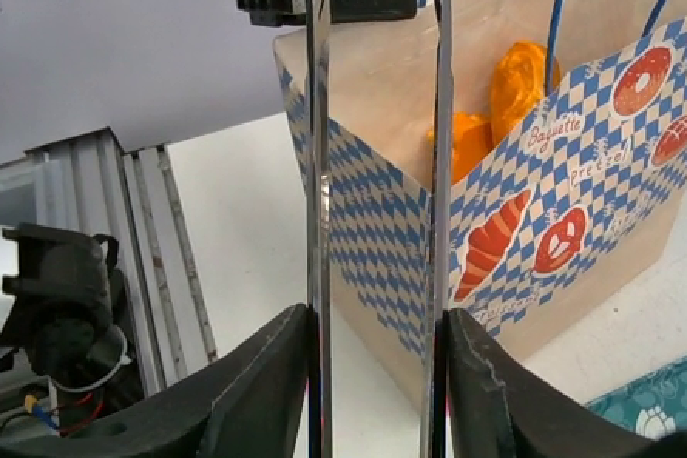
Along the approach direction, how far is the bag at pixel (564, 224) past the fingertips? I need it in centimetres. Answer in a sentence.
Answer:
The bag at pixel (564, 224) lies ahead of the gripper tips, along the gripper axis, by 17.4 centimeters.
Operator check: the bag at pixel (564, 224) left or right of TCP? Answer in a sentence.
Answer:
Relative to the end effector, the bag at pixel (564, 224) falls on the right.
